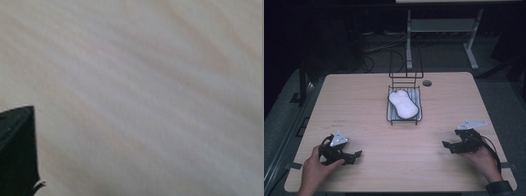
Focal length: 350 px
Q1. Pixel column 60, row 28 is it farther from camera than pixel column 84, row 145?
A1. Yep.

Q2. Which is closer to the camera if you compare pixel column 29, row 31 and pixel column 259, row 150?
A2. Pixel column 259, row 150.

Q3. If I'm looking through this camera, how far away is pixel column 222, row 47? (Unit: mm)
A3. About 160 mm.

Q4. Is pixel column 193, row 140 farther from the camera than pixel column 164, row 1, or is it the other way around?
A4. Pixel column 164, row 1.

